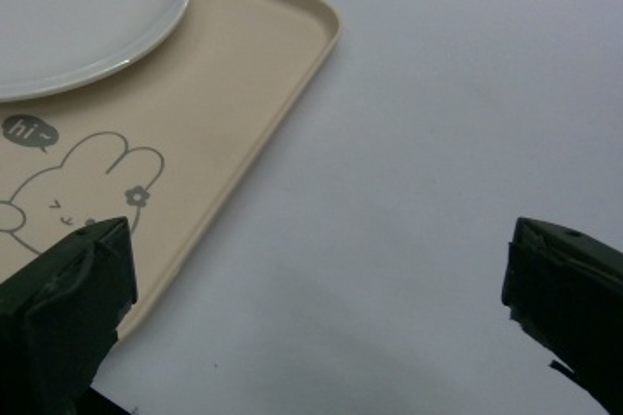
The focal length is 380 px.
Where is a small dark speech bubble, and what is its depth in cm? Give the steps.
Location: (30, 132)
Opposite edges: (2, 124), (57, 138)
Apparent size = sqrt((57 - 2)^2 + (138 - 124)^2) = 57 px
Real size ≈ 3.1 cm
Distance from the camera = focal length * real size / apparent size = 380 * 3.1 / 57 = 20.7 cm
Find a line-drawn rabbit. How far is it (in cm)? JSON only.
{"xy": [61, 199], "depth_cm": 17.8}
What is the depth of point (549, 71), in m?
0.267
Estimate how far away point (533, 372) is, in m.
0.158
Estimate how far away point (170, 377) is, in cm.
14.4
